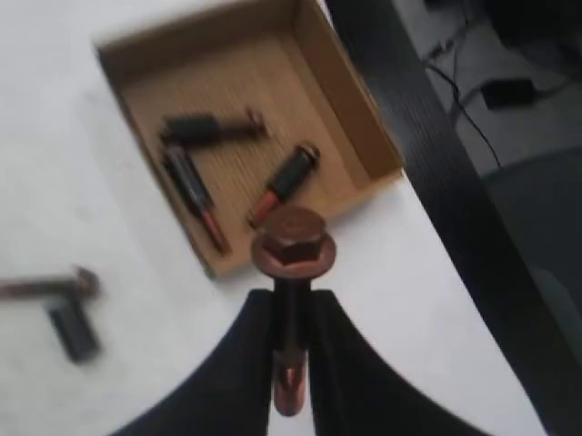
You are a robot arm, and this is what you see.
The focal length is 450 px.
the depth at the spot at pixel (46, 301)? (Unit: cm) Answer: About 28.8 cm
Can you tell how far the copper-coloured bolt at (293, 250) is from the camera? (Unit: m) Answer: About 0.099 m
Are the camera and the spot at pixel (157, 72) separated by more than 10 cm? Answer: Yes
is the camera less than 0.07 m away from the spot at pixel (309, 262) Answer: No
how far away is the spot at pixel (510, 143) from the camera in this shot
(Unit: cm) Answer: About 130.1 cm
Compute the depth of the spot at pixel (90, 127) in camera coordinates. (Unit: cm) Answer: About 31.8 cm
